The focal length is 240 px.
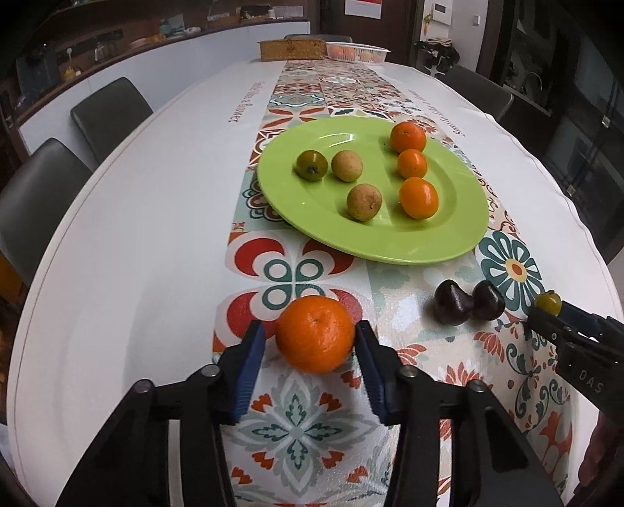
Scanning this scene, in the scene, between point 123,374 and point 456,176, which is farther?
point 456,176

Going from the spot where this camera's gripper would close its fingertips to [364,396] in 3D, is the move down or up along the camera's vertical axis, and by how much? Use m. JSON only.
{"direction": "down", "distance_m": 0.038}

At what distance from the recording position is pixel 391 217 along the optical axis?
18.1cm

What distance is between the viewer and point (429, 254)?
0.144 metres

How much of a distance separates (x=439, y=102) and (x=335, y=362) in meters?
0.625

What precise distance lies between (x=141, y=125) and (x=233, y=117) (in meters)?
0.253

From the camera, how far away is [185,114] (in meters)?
0.354

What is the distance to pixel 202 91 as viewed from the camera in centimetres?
45.3

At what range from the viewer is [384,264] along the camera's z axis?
0.163 metres

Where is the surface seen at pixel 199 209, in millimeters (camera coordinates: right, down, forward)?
(-98, -50, 196)

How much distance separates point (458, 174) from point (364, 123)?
0.128 m

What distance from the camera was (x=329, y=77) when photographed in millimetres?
476

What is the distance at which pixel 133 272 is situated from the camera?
0.159 m

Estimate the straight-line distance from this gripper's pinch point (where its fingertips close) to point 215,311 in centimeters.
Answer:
6.2

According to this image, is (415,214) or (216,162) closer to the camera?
(415,214)

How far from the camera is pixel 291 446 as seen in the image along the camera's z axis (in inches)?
3.96

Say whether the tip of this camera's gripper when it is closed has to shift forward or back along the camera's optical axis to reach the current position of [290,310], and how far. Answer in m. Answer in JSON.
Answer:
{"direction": "back", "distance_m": 0.018}

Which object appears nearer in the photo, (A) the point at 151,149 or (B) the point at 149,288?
(B) the point at 149,288

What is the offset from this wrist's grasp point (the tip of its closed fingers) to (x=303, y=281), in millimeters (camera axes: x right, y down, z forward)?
(-3, -24, 26)

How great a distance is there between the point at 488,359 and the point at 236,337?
0.169 metres

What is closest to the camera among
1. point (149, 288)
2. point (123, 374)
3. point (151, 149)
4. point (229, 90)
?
point (123, 374)

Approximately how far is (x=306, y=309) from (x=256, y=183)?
149mm

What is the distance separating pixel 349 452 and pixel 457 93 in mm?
939

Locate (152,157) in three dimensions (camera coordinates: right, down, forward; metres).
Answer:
(-0.223, -0.154, 0.263)

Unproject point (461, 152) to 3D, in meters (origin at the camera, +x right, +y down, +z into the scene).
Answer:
(0.224, -0.165, 0.271)

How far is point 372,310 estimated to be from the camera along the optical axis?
0.474 feet

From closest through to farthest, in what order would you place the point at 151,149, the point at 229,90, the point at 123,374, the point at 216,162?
the point at 123,374 < the point at 216,162 < the point at 151,149 < the point at 229,90
